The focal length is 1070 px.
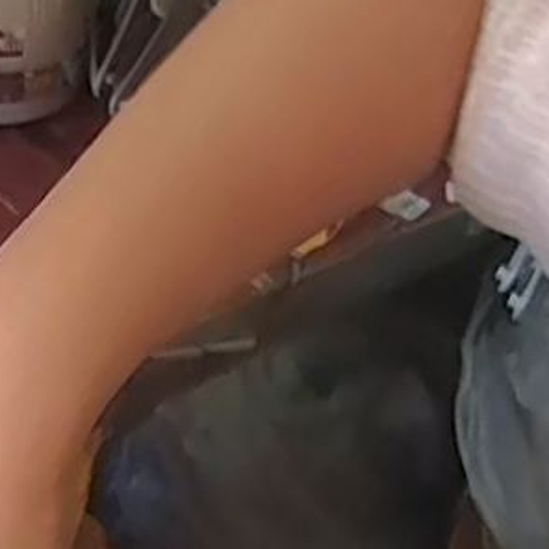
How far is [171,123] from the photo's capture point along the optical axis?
28.2 cm

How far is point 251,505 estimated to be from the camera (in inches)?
38.66

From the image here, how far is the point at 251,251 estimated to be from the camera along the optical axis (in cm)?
29.3

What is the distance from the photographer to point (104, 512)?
114.2 cm

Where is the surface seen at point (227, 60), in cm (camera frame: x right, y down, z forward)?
(-1.3, -5.9, 28.9)

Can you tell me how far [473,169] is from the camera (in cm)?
30.9

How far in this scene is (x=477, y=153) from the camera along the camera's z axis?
0.304 m

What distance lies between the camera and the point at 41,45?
28.99 inches

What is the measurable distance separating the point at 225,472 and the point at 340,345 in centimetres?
15.7

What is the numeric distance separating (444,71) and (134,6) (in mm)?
545

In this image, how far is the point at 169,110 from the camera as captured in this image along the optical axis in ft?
0.921

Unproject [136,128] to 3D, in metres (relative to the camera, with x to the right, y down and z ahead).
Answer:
(-0.036, -0.038, 0.276)

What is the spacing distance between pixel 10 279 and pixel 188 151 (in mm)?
61

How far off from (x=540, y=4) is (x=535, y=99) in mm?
25

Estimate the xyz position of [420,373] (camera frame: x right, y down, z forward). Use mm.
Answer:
(130, 87, 993)

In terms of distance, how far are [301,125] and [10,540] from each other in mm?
133

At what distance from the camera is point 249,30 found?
0.951 ft
